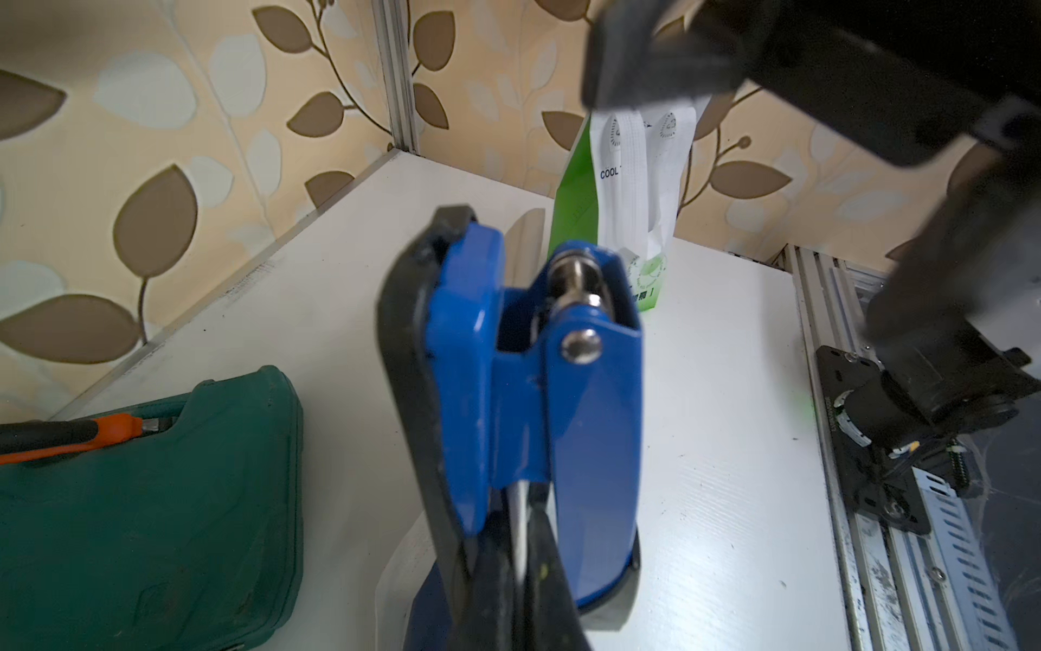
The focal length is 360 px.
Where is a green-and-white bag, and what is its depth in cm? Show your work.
Pixel: (616, 204)
Opposite edges: (563, 176), (678, 204)
Apparent size = sqrt((678 - 563)^2 + (204 - 176)^2) = 118 px
Actual size: about 12.3 cm
Depth = focal length * actual size / apparent size = 360 * 12.3 / 118 = 37.5 cm
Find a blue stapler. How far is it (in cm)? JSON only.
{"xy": [482, 331], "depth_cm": 7.2}
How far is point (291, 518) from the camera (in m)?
0.272
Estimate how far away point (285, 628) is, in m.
0.261
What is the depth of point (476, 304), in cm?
7.3
